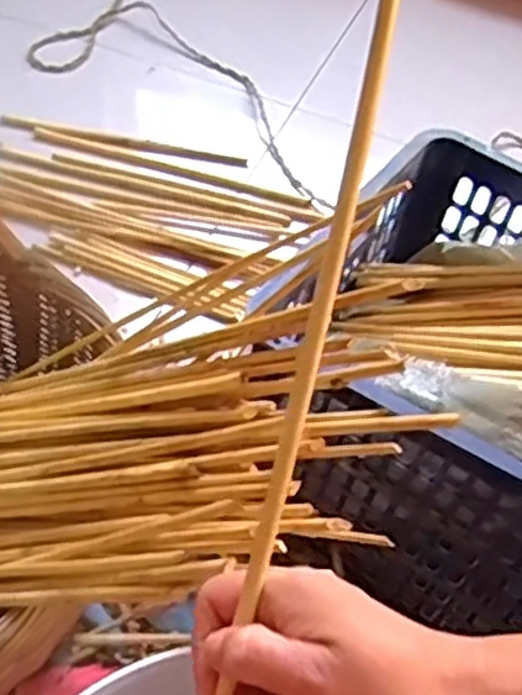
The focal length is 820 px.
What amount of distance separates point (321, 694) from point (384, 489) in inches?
14.87

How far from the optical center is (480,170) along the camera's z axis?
0.80 metres

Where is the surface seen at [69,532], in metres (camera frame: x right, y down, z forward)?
(-0.122, 0.118, 0.522)

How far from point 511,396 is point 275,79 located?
1330mm

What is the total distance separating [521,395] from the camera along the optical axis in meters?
0.61

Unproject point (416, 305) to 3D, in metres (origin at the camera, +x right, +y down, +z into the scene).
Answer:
(0.141, -0.038, 0.753)

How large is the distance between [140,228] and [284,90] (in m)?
0.86

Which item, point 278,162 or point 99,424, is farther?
point 278,162

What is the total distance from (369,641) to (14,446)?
36.2 cm

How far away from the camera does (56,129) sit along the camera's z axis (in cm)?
115.0

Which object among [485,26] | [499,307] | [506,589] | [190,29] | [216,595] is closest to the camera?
[216,595]

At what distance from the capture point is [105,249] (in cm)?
104.6

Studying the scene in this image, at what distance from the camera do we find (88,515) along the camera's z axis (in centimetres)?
52.3

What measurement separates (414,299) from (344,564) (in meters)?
0.26

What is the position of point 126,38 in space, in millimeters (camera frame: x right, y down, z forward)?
(-229, -526, 1382)

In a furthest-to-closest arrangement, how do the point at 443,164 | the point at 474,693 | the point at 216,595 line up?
the point at 443,164 → the point at 216,595 → the point at 474,693

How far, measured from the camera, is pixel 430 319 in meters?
0.74

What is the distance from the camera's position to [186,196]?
1.10 metres

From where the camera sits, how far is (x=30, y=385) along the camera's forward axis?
631mm

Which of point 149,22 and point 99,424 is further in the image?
point 149,22

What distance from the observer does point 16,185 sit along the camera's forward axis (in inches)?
42.80

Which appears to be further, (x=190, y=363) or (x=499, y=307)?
(x=499, y=307)

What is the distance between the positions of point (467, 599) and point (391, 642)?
412mm
